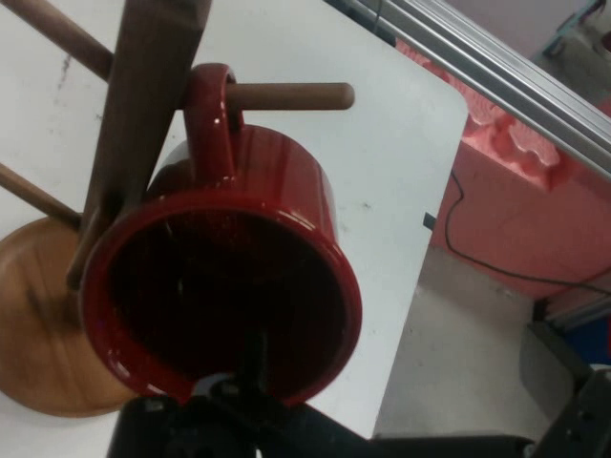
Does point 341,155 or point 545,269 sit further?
point 545,269

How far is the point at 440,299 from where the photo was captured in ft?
4.186

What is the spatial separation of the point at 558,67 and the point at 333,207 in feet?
6.101

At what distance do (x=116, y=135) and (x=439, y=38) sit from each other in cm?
74.5

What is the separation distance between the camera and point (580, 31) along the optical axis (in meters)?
2.018

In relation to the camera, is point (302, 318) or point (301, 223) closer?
point (301, 223)

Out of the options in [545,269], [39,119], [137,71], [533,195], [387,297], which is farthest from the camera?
[545,269]

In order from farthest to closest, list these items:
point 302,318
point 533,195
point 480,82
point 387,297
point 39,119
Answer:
point 533,195, point 480,82, point 387,297, point 39,119, point 302,318

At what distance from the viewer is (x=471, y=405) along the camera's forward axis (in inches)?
46.61

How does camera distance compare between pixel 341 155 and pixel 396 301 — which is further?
pixel 341 155

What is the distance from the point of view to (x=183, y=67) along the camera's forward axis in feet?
0.583

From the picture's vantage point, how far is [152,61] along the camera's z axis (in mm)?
177

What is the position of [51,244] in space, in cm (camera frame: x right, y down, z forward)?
(-18.5, 1.2, 42.4)

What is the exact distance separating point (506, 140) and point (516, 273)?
37.8cm

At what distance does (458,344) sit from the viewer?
1239mm

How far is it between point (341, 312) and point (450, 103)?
0.542 metres

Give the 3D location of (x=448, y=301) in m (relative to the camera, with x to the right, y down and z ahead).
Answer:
(0.315, 0.163, 1.282)

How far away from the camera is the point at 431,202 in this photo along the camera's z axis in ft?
2.014

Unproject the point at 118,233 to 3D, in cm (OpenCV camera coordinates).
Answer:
(-6.1, 0.1, 18.9)

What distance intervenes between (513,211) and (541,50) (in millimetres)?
309

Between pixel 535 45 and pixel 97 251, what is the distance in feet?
3.326

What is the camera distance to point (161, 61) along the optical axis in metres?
0.176

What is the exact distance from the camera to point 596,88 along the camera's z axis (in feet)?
6.208
